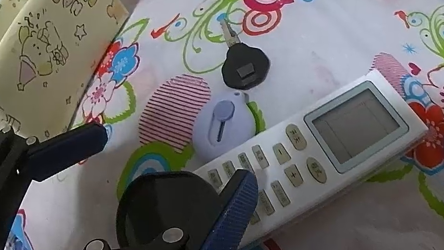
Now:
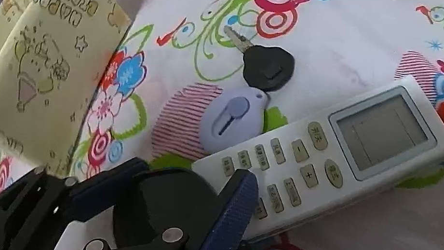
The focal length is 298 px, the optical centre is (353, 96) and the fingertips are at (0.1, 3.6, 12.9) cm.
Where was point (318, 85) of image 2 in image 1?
[294, 84]
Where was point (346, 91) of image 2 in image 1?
[319, 91]
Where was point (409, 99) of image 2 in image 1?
[378, 92]
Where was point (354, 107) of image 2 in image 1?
[327, 105]
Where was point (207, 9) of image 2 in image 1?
[199, 6]
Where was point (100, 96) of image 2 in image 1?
[95, 83]
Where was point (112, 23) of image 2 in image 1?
[111, 15]
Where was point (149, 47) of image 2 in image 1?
[143, 39]
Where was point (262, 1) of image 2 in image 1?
[250, 1]
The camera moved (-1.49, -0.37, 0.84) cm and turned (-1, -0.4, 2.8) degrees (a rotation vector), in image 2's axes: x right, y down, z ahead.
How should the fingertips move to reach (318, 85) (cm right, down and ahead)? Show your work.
In image 1: (294, 84)
Lens distortion: small
Without the rotation = (294, 84) rotated by (1, 0.4, -2.8) degrees = (295, 82)
Disparity in x = 295 - 318 = -23 px
Pixels from centre = 295 - 353 = -58 px
Depth = (focal length * move right - pixels from centre * move ahead) / disparity = (298 * (-1.49) - (-58) * 0.84) / (-23) = (-444.02 - (-48.72)) / (-23) = -395.3 / (-23) = 17.2 cm
Right of the camera = (x - centre x) * depth / focal length = (318 - 353) * 17.2 / 298 = -2.0 cm
Down from the camera = (y - centre y) * depth / focal length = (85 - 96) * 17.2 / 298 = -0.6 cm
Offset = (right, down, depth) - fingertips = (-2.0, -0.6, 17.2) - (0.1, 3.6, 12.9) = (-2.1, -4.2, 4.3) cm
Is that point where the fingertips would close? no
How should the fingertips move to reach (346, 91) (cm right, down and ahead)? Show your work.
In image 1: (319, 91)
Lens distortion: small
Without the rotation = (319, 91) rotated by (1, 0.4, -2.8) degrees = (321, 87)
Disparity in x = 321 - 346 = -25 px
Pixels from centre = 321 - 353 = -32 px
Depth = (focal length * move right - pixels from centre * move ahead) / disparity = (298 * (-1.49) - (-32) * 0.84) / (-25) = (-444.02 - (-26.88)) / (-25) = -417.14 / (-25) = 16.7 cm
Right of the camera = (x - centre x) * depth / focal length = (346 - 353) * 16.7 / 298 = -0.4 cm
Down from the camera = (y - centre y) * depth / focal length = (91 - 96) * 16.7 / 298 = -0.3 cm
Offset = (right, down, depth) - fingertips = (-0.4, -0.3, 16.7) - (0.1, 3.6, 12.9) = (-0.5, -3.9, 3.8) cm
Is that point where the fingertips would close? no
